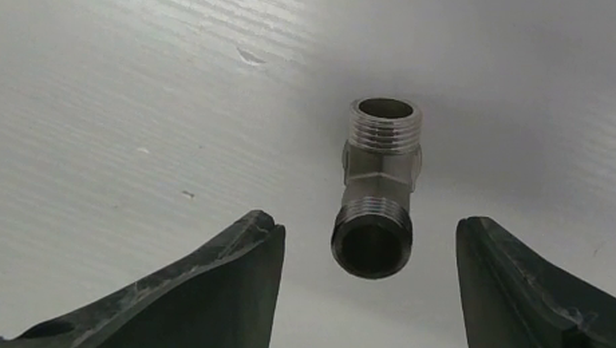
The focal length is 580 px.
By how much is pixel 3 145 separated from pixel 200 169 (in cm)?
7.0

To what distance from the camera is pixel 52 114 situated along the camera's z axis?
204mm

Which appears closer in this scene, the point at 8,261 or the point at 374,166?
the point at 374,166

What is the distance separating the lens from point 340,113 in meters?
0.185

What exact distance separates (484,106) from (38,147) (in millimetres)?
153

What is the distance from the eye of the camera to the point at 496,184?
0.613 feet

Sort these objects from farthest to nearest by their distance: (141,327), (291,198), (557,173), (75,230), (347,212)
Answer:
(75,230) > (291,198) > (557,173) > (347,212) > (141,327)

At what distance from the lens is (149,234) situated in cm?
22.2

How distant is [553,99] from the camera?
0.557 feet

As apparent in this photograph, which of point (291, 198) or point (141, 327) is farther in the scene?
point (291, 198)

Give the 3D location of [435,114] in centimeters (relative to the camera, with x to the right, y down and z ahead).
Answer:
(4.1, -1.9, 17.9)

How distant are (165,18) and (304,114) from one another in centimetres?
5.2

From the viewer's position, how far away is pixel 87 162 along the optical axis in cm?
21.1

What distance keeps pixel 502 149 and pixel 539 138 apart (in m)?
0.012

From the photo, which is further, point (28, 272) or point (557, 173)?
point (28, 272)

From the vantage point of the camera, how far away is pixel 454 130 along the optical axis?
180mm

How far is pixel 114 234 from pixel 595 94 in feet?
0.575

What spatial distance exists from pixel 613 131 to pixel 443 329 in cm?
9.9

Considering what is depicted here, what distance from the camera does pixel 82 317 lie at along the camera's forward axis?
8.1cm

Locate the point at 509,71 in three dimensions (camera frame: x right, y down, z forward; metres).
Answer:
(0.061, -0.031, 0.168)

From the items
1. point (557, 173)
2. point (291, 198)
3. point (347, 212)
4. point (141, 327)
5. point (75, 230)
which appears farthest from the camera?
point (75, 230)

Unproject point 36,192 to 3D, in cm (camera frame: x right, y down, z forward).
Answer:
(-9.7, 0.6, 22.2)

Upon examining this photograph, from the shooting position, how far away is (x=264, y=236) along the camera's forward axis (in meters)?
0.130
